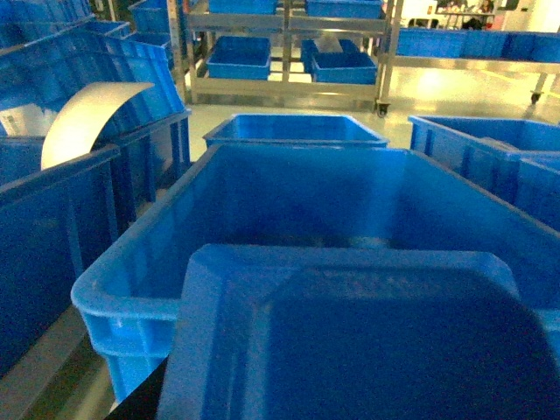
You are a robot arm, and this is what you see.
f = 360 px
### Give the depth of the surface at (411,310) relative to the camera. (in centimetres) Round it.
Roughly 7 centimetres from the viewpoint.

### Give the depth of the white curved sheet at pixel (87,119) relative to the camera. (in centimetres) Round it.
Roughly 48 centimetres from the viewpoint.

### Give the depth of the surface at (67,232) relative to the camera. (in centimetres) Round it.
Roughly 41 centimetres from the viewpoint.

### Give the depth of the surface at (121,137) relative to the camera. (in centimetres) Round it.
Roughly 56 centimetres from the viewpoint.

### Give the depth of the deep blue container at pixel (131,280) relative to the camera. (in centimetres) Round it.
Roughly 22 centimetres from the viewpoint.

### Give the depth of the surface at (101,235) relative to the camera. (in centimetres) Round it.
Roughly 50 centimetres from the viewpoint.

